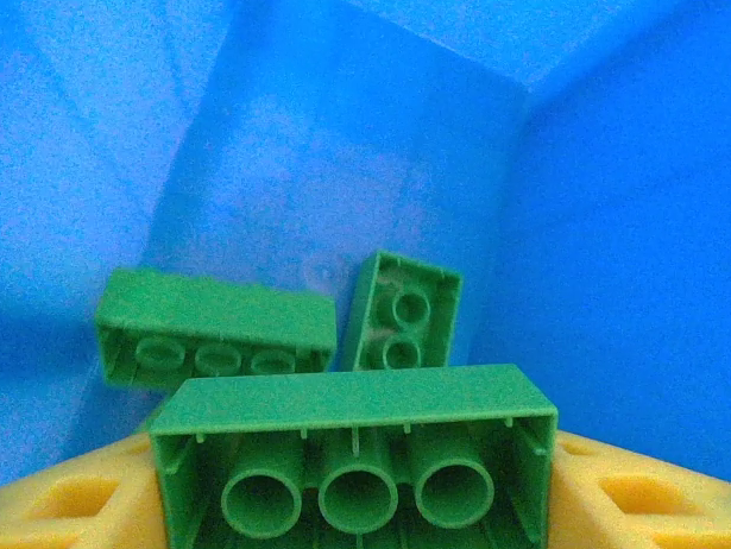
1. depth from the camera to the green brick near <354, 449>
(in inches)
3.1
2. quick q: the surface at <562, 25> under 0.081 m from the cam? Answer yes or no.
no
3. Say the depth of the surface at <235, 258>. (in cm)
16.1
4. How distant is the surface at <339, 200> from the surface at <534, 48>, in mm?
98
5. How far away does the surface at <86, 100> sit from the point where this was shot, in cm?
9.4
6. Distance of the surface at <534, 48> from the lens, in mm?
185
